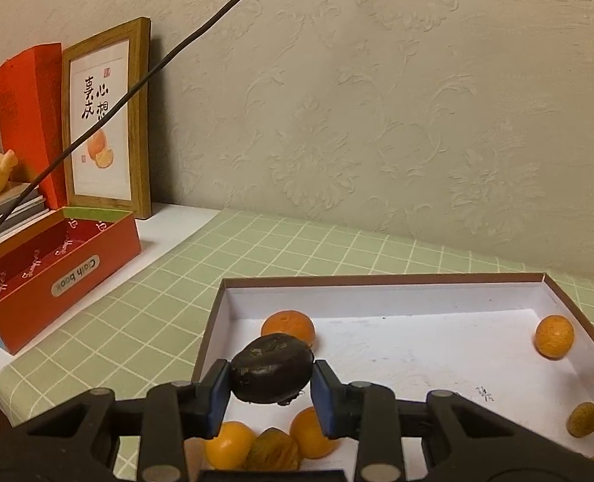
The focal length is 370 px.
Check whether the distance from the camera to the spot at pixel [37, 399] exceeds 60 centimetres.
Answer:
Nope.
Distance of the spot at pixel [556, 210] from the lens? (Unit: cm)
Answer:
40.5
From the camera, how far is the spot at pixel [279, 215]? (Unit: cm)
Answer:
55.3
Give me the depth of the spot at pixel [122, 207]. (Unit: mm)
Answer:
603
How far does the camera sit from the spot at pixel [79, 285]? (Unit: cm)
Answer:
37.3
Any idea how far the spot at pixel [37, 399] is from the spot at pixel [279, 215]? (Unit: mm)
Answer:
407
